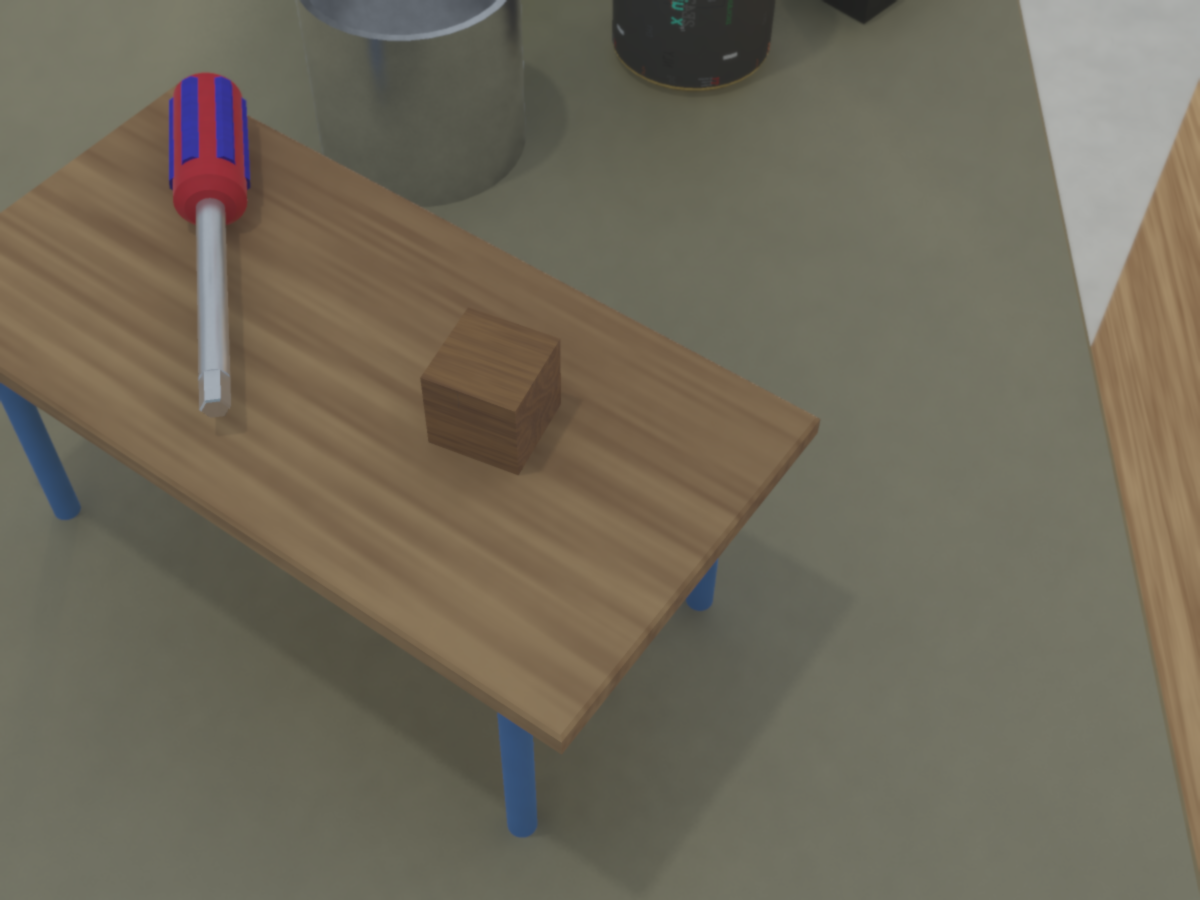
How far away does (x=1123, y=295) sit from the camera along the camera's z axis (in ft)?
5.090

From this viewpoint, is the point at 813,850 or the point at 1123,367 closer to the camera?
the point at 813,850

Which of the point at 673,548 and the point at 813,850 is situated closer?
the point at 673,548

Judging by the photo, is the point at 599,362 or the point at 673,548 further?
the point at 599,362

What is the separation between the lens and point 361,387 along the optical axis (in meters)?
0.399

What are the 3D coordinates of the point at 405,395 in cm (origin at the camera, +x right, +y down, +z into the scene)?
(-5.1, -1.4, 39.8)

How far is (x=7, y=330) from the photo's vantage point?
1.345 feet

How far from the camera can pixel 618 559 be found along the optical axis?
36.7 cm

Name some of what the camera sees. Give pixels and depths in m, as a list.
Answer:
- screwdriver (210, 206): 0.419 m

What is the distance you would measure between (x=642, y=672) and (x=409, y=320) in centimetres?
12.9

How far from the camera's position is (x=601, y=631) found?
355mm

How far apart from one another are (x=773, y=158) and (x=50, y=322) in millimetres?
296

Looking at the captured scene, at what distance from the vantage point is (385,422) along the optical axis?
39.2 cm

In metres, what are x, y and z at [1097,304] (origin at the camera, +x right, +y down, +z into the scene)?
(0.564, -0.165, 1.727)

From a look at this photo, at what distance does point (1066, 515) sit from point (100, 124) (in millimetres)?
397

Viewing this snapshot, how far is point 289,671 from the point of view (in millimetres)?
457

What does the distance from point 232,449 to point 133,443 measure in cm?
2.5

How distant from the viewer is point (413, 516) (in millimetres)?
374
